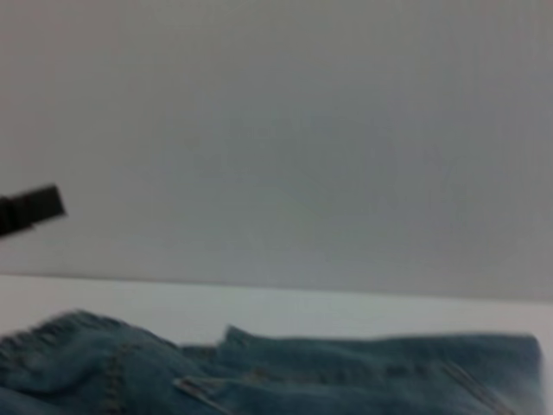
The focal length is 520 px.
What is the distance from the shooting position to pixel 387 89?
0.34 m

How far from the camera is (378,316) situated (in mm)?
405

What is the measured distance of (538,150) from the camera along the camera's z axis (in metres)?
0.32

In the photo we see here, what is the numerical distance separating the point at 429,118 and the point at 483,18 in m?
0.07

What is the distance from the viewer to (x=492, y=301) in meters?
0.38

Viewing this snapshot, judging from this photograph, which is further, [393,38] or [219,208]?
[219,208]

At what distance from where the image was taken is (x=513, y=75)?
0.993 feet

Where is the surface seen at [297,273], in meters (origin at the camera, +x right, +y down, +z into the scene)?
(0.013, 0.056, 0.447)

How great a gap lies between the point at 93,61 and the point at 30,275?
32.0cm

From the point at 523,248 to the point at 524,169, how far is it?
2.21 inches

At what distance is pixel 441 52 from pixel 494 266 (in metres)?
0.15

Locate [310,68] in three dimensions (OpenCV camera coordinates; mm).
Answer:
(20, -96, 362)

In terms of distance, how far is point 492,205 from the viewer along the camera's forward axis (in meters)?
0.34

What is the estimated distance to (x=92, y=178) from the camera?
0.52 metres

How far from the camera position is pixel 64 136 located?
51.0 cm

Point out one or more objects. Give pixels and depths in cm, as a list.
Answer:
- denim (260, 373): 34.9 cm

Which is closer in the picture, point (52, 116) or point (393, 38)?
point (393, 38)
